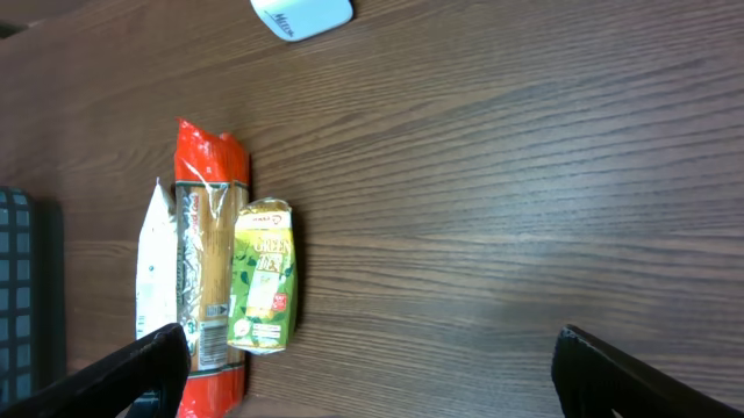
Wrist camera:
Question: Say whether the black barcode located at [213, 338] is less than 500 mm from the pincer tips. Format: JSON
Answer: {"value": true}

